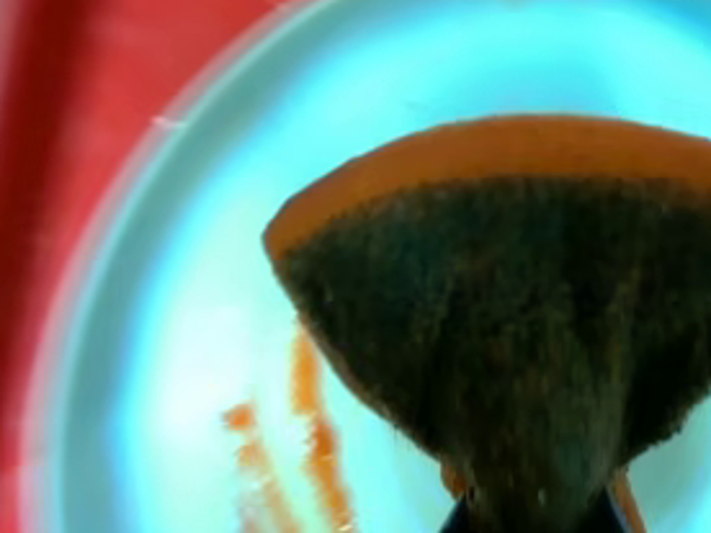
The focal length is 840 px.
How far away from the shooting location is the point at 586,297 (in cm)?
7.5

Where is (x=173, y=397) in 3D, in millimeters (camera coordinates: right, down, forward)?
(-31, 23, 161)

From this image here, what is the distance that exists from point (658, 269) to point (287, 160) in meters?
0.094

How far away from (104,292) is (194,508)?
4.4 cm

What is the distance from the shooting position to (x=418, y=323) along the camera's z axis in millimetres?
79

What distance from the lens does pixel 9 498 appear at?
157 millimetres

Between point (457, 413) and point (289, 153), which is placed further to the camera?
point (289, 153)

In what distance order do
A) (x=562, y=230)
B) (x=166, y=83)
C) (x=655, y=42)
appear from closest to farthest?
(x=562, y=230), (x=166, y=83), (x=655, y=42)

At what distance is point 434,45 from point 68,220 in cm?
7.1

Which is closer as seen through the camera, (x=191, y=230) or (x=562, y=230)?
(x=562, y=230)

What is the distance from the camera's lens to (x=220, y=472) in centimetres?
16.5

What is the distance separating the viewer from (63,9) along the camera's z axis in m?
0.145

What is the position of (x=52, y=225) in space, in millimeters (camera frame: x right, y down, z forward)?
(-48, -7, 151)

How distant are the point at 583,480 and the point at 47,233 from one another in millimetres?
107

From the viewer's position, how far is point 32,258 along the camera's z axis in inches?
5.94

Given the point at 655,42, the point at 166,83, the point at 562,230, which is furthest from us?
the point at 655,42

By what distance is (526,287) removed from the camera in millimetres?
76

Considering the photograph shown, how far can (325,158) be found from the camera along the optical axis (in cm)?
15.9

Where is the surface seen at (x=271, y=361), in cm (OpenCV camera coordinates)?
(-1.5, 1.8, 16.4)

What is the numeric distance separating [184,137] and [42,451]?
58 millimetres

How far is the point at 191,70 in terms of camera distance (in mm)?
151

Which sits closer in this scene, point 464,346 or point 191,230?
point 464,346
